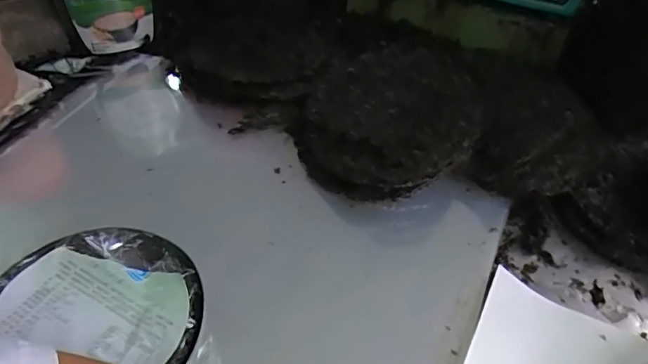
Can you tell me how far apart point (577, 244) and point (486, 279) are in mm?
140

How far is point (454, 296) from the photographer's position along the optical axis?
0.498 m

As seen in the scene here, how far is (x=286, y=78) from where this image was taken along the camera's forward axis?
26.16 inches

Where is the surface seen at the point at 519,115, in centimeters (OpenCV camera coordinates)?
(23.1, -7.8, 59.0)

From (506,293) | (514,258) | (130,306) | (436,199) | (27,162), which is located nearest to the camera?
(130,306)

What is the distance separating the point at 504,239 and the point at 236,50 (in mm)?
425

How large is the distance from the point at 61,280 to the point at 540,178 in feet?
1.708

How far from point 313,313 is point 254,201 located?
0.156 m

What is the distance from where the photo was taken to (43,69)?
70.8cm

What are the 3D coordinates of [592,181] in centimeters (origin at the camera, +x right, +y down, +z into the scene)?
(32.7, 0.0, 60.8)

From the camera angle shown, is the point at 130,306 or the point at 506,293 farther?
the point at 506,293

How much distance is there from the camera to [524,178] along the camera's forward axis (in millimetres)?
595

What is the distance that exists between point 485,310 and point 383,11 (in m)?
0.514

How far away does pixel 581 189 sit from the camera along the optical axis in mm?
600

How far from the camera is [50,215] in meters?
0.657

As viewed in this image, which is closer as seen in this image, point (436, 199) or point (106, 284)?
point (106, 284)

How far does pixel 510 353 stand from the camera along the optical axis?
0.464m

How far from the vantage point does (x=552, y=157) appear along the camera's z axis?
1.993 ft

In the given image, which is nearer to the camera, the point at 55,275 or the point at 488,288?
the point at 55,275

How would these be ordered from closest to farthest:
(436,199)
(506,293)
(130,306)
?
(130,306) → (506,293) → (436,199)

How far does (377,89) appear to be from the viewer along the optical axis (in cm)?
61.4

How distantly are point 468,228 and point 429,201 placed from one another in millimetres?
62

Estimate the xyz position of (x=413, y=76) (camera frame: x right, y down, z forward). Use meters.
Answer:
(0.109, -0.129, 0.610)
